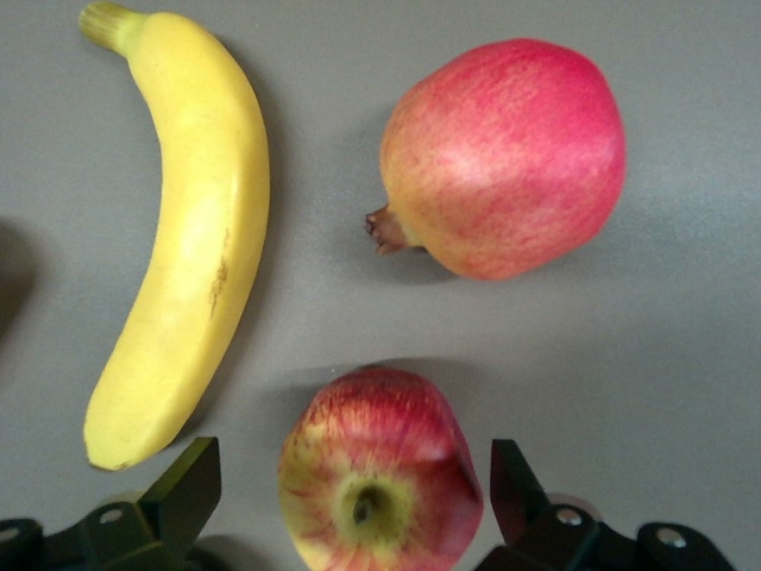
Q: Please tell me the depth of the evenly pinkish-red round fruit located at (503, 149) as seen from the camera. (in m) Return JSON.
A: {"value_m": 0.121}
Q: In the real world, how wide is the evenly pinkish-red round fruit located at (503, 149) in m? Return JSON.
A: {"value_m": 0.071}
